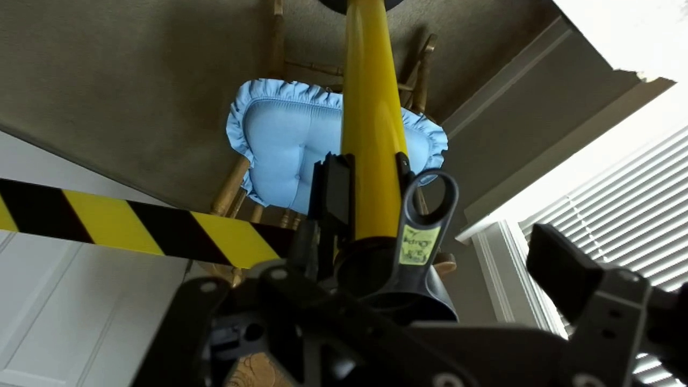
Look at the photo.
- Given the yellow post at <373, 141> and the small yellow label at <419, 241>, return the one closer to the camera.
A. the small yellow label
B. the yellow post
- A. the small yellow label
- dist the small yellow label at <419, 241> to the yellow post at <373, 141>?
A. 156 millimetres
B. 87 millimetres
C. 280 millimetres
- A. 156 millimetres
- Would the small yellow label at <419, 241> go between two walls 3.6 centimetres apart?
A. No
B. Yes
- B. Yes
